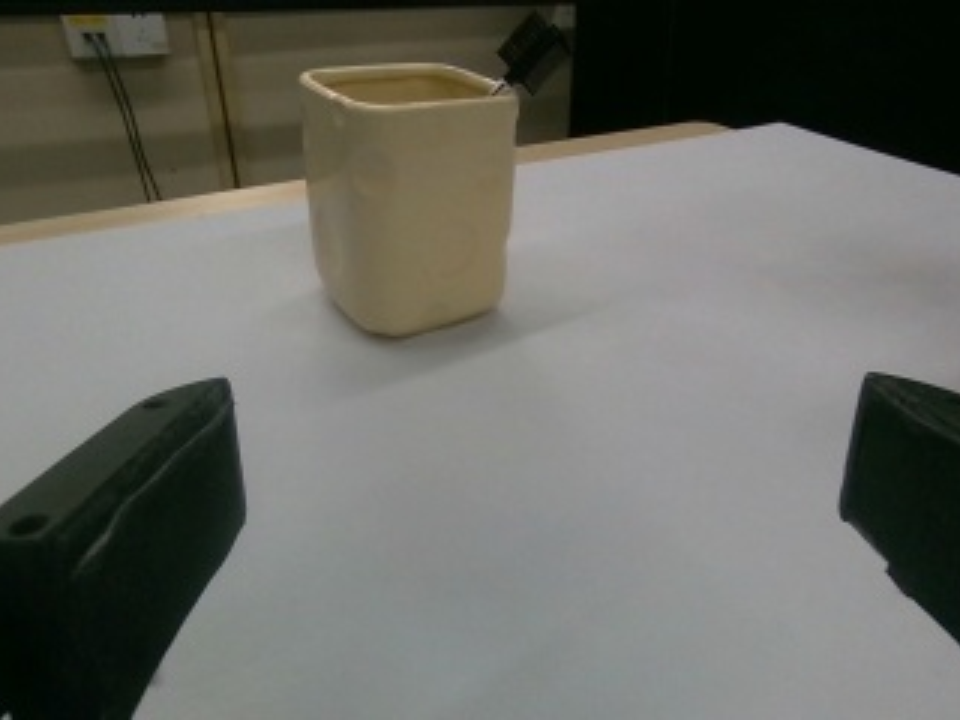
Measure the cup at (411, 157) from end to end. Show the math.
Physical size ~ 13.3 cm
Endpoints: (407, 63), (421, 330)
Size in the image = sqrt((421 - 407)**2 + (330 - 63)**2) = 267 px
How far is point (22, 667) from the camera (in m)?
0.059
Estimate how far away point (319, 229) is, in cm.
31.1
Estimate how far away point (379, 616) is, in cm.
19.2
